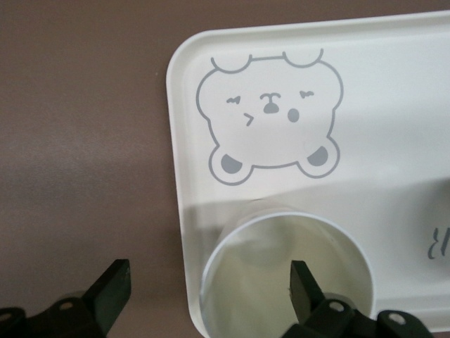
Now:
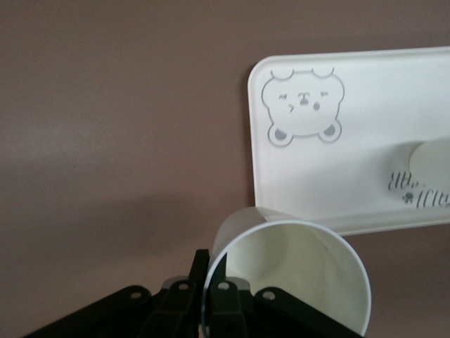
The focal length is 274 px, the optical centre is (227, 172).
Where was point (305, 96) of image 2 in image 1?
[273, 100]
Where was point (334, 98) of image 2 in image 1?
[325, 102]
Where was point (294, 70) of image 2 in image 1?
[251, 56]
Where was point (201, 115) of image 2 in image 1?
[97, 133]
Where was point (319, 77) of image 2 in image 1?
[297, 67]
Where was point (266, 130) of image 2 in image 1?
[205, 158]
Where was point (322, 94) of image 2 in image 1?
[303, 94]
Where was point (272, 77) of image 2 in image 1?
[214, 68]
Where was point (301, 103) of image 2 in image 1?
[267, 110]
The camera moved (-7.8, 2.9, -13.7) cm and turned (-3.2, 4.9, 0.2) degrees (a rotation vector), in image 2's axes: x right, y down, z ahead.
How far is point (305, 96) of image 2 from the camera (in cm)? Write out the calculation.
In image 1: (273, 100)
Lens distortion: small
Without the rotation = (273, 100) rotated by (3.2, -4.9, -0.2) degrees = (249, 84)
Shift in x = 249 - 305 = -56 px
Pixels from centre = 249 - 227 = 22 px
Depth = (focal length * move right - pixels from centre * move ahead) / shift = (274 * (-7.8) - 22 * (-13.7)) / (-56) = (-2137.2 - (-301.4)) / (-56) = -1835.8 / (-56) = 32.8 cm
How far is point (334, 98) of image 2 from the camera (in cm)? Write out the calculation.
In image 1: (325, 102)
Lens distortion: small
Without the rotation = (325, 102) rotated by (3.2, -4.9, -0.2) degrees = (300, 87)
Shift in x = 300 - 334 = -34 px
Pixels from centre = 300 - 227 = 73 px
Depth = (focal length * move right - pixels from centre * move ahead) / shift = (274 * (-7.8) - 73 * (-13.7)) / (-34) = (-2137.2 - (-1000.1)) / (-34) = -1137.1 / (-34) = 33.4 cm
